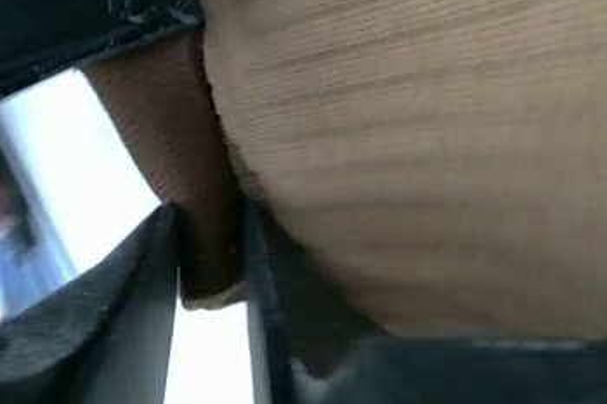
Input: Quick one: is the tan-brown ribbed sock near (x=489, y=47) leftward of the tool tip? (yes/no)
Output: no
